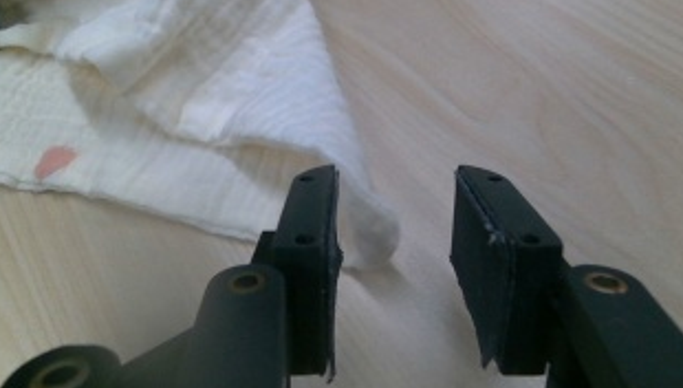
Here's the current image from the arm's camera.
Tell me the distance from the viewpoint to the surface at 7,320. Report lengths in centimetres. 14.5 cm from the camera.
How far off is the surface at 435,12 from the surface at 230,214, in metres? Somewhere around 0.113 m.
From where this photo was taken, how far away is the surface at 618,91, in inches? I'd estimate 6.0 in.
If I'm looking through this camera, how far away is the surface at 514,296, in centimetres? 7.2 cm, roughly.
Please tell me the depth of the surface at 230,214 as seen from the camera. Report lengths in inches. Looks like 5.3 in.
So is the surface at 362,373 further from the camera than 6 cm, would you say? yes
